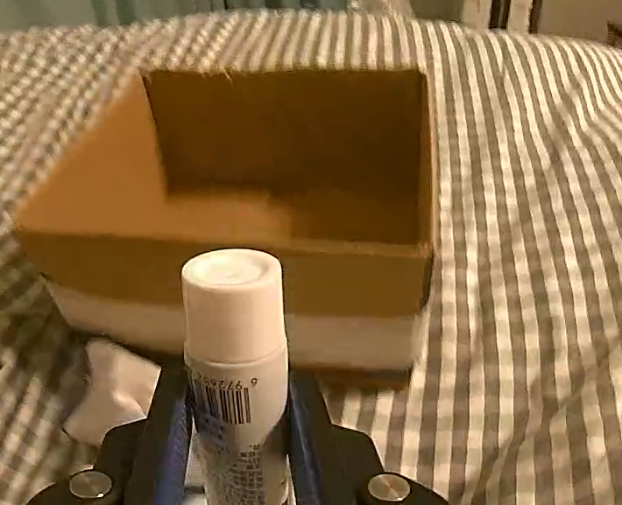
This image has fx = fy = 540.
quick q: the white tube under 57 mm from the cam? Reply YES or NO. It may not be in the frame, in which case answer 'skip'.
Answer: NO
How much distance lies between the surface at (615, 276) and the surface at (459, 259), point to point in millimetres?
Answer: 115
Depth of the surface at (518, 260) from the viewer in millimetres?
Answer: 363
